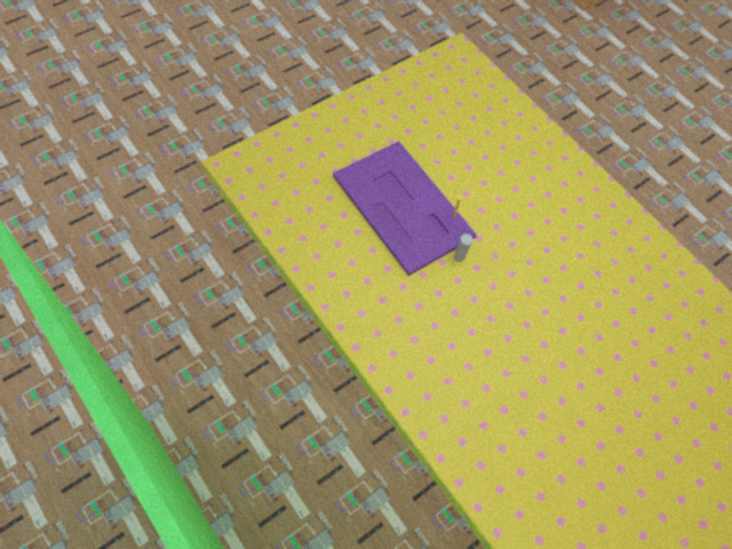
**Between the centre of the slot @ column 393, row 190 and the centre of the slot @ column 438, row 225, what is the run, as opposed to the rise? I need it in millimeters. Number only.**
92

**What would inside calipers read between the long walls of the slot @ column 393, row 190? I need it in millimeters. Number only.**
36

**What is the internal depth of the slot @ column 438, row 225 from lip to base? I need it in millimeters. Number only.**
6

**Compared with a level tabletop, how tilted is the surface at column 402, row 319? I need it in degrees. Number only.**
0

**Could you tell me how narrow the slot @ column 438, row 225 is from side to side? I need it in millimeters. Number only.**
15

